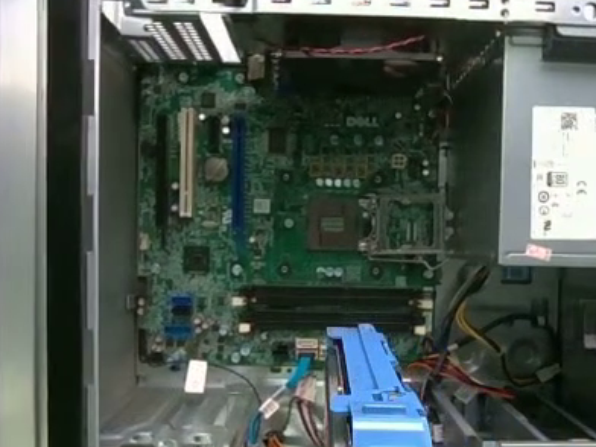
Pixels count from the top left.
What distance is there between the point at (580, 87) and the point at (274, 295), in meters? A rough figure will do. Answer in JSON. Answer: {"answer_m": 0.27}
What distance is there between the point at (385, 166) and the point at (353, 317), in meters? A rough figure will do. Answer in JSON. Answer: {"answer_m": 0.12}
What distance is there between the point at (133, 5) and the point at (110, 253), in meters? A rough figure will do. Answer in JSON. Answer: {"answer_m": 0.17}
